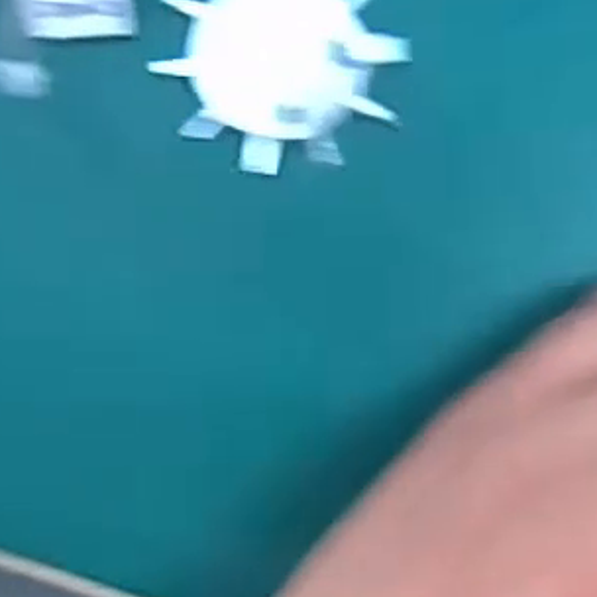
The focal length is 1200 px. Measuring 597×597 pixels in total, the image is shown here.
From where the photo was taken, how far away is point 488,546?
7.03 inches

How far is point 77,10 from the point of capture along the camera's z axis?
221mm

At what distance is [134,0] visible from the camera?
0.223 metres

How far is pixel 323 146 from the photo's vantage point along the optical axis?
0.731ft

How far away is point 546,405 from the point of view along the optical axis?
0.193 meters

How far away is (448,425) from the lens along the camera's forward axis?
0.679 feet

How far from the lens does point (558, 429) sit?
0.186 meters

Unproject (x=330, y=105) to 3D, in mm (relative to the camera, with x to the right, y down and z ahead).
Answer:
(6, -36, 223)

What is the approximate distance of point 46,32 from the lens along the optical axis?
22.2 centimetres

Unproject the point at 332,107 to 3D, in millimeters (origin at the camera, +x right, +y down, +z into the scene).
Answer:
(6, -35, 223)

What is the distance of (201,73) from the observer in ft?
0.730
